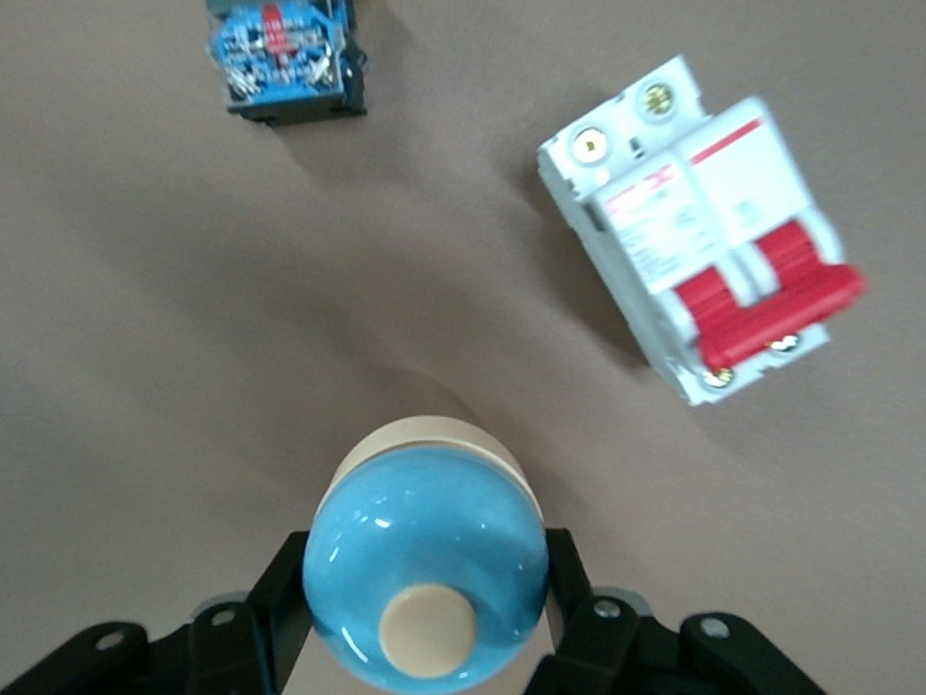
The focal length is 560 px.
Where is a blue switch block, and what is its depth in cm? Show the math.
Location: (281, 60)
Endpoints: (216, 62), (365, 62)
Size in the image = 365 − 216 = 149 px
Physical size ≈ 4.0 cm
Depth = focal length × physical size ÷ size in the image = 560 × 4.0 ÷ 149 = 15.0 cm
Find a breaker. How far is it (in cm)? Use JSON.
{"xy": [695, 245], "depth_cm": 11.0}
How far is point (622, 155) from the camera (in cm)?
12.8
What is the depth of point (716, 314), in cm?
10.9
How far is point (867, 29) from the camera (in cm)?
15.7
